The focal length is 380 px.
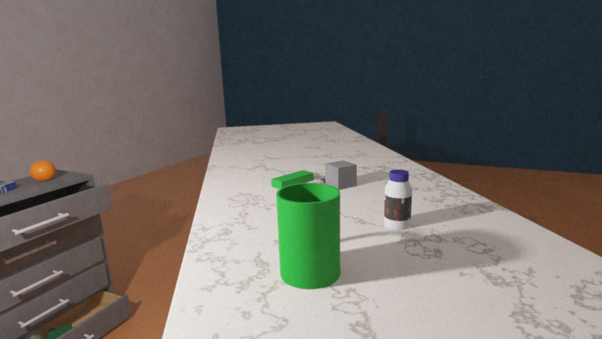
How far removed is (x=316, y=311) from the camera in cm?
41.1

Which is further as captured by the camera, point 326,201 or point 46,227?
point 46,227

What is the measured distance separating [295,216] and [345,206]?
0.301m

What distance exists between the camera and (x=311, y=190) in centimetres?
49.8

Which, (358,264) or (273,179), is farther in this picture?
(273,179)

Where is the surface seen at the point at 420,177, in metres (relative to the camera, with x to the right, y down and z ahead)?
(0.279, 0.020, 0.880)

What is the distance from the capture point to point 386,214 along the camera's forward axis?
61.4cm

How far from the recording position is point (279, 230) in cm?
45.6

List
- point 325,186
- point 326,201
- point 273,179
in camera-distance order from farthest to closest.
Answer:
1. point 273,179
2. point 325,186
3. point 326,201

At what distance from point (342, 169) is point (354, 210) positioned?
0.438 ft

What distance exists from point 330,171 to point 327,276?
391 mm

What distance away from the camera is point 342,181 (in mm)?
810

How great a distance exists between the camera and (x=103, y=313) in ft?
4.722

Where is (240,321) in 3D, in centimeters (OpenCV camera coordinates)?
(-6.4, 16.0, 39.9)

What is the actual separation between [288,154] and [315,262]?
0.737 m

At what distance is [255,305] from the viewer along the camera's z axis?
425 millimetres

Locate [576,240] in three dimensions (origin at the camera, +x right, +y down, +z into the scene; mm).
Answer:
(1550, 398, 2126)

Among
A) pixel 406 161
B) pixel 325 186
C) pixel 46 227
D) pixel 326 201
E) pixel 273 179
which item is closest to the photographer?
pixel 326 201

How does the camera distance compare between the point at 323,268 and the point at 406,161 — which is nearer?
the point at 323,268

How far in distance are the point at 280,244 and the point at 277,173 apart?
0.503 m

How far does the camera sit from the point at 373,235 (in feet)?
1.940

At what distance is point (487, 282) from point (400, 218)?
17.2cm

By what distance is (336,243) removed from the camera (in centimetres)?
45.6
